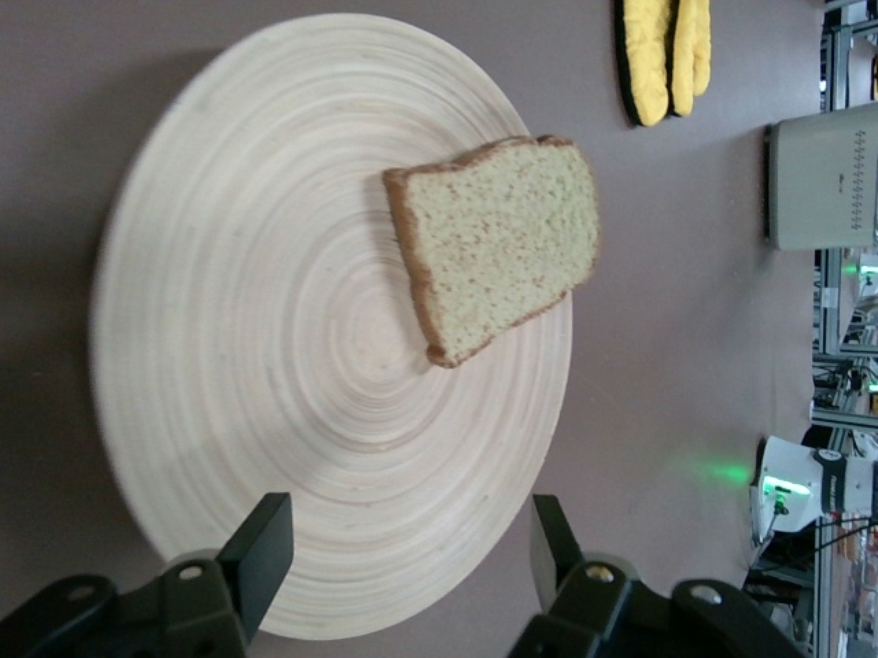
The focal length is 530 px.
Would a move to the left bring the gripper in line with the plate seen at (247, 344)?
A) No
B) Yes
B)
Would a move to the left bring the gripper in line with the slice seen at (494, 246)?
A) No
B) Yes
A)
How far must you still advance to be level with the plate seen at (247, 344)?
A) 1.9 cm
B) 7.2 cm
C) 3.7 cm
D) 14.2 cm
B)
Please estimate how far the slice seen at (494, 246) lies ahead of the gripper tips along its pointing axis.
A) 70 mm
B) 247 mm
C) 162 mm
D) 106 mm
C)
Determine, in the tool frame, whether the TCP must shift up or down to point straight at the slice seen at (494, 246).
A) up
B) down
A)
